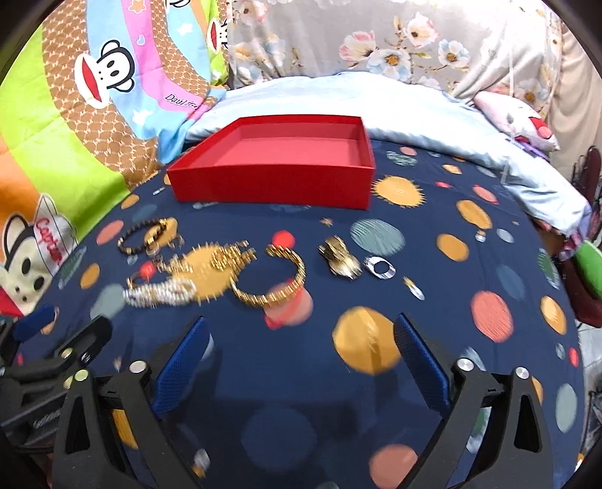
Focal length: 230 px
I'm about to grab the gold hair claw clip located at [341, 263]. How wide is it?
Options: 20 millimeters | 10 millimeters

20 millimeters

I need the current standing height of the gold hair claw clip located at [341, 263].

19 millimeters

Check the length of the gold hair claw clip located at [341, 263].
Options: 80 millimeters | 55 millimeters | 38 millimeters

38 millimeters

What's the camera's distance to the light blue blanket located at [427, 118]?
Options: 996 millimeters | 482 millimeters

482 millimeters

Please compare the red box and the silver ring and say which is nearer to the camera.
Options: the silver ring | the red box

the silver ring

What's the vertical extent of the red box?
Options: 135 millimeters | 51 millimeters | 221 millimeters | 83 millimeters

51 millimeters

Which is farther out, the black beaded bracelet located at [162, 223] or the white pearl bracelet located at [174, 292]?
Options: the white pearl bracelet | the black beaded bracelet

the black beaded bracelet

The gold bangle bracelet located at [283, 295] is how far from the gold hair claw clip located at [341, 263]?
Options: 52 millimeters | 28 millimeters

52 millimeters

